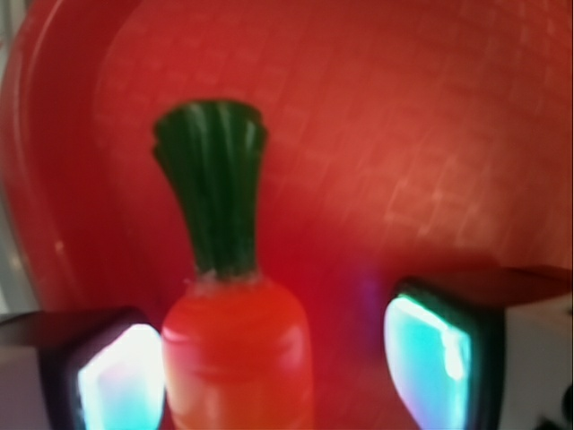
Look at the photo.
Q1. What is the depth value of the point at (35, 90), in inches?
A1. 2.9 in

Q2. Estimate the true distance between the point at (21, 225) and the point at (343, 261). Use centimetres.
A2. 8.6 cm

